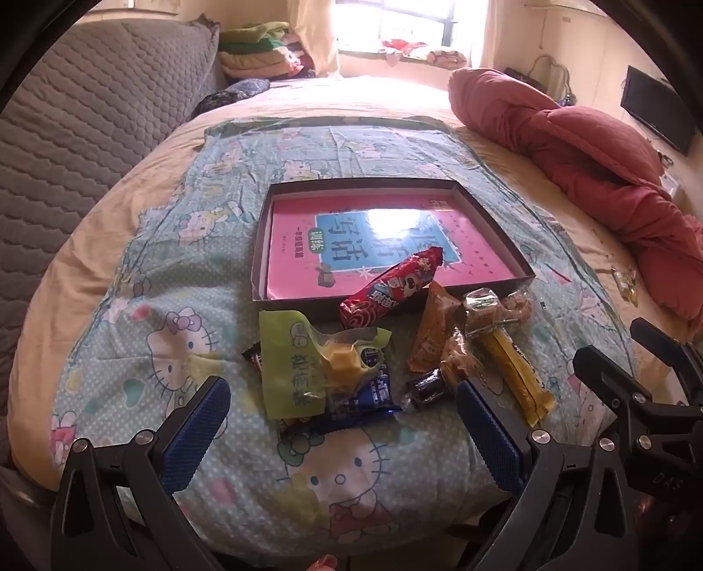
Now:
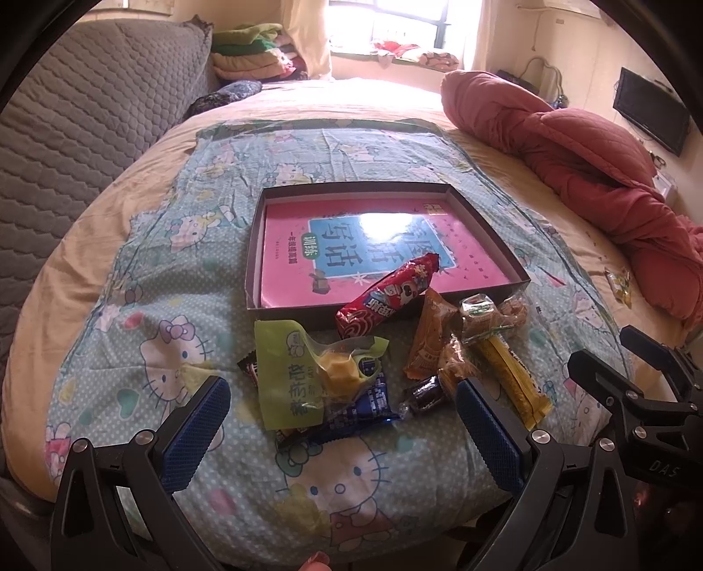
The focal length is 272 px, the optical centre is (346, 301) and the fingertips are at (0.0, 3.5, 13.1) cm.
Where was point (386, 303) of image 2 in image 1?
[389, 295]
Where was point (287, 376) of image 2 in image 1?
[290, 366]
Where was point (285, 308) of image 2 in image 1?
[290, 300]
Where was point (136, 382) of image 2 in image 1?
[142, 372]
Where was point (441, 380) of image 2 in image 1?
[443, 372]
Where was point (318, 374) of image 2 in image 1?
[321, 365]
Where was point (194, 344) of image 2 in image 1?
[200, 335]
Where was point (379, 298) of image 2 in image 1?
[383, 290]
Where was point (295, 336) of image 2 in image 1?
[299, 327]
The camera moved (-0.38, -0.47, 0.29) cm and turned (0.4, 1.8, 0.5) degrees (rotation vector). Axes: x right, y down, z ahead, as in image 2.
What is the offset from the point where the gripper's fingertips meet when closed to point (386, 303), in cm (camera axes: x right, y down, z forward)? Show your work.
Match in image 1: (389, 295)
Lens distortion: small
With the camera's turn undone = (389, 295) rotated by (-0.4, -1.8, -0.5) degrees = (380, 297)
Disparity in x = 380 - 386 = -6 px, too small to triangulate
Depth by eye ≈ 20.3 cm
Right of the camera = (x - centre x) × depth / focal length = (386 - 346) × 20.3 / 272 = 3.0 cm
Down from the camera = (y - centre y) × depth / focal length = (303 - 301) × 20.3 / 272 = 0.1 cm
From the fingertips = (right, down, depth) - fingertips = (3.0, 0.1, 20.3) - (0.0, 3.5, 13.1) = (3.0, -3.4, 7.2) cm
Between the fingers? no
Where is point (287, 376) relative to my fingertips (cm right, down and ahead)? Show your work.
Match in image 1: (290, 366)
Lens distortion: small
With the camera's turn undone = (290, 366) rotated by (-0.4, -1.8, -0.5) degrees = (282, 369)
Disparity in y = 369 - 376 = -7 px, too small to triangulate
Depth by eye ≈ 17.9 cm
Right of the camera ≈ -4.1 cm
Down from the camera ≈ 5.2 cm
From the fingertips = (right, down, depth) - fingertips = (-4.1, 5.2, 17.9) - (0.0, 3.5, 13.1) = (-4.1, 1.7, 4.8) cm
Between the fingers? no
